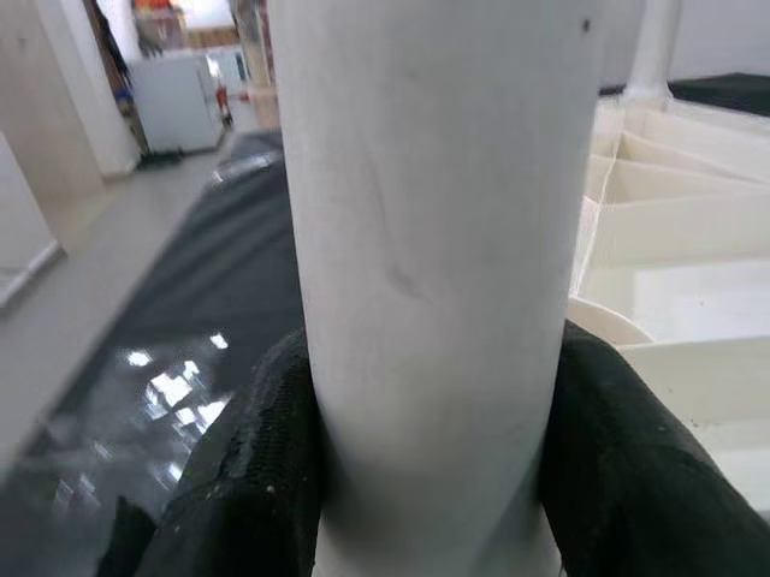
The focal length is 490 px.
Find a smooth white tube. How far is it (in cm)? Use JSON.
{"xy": [437, 117], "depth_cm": 5.2}
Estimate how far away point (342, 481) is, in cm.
7.2
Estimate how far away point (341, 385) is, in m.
0.064
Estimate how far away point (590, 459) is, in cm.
6.2
